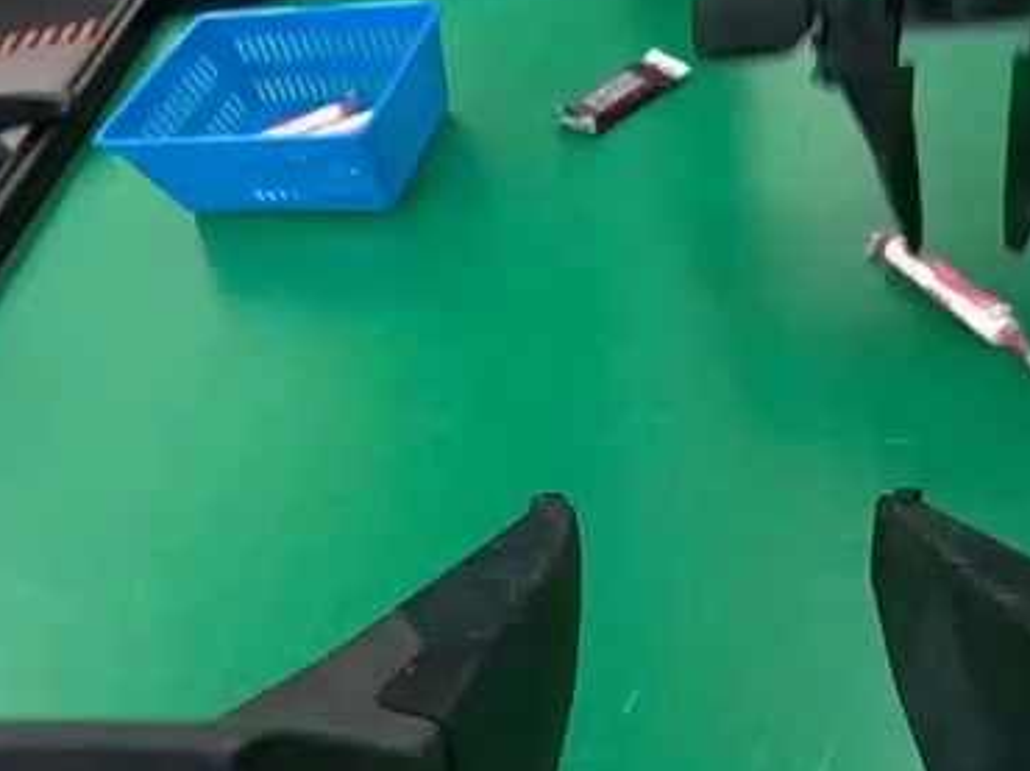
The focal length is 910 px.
**which direction does the blue bin at (x=279, y=104) need to be dragged to reach the dark bar at (x=627, y=93), right or left?**
right

**In the robot's view, is the blue bin at (x=279, y=104) narrower than 30 centimeters? Write 1 for yes and 0 for no.**
1

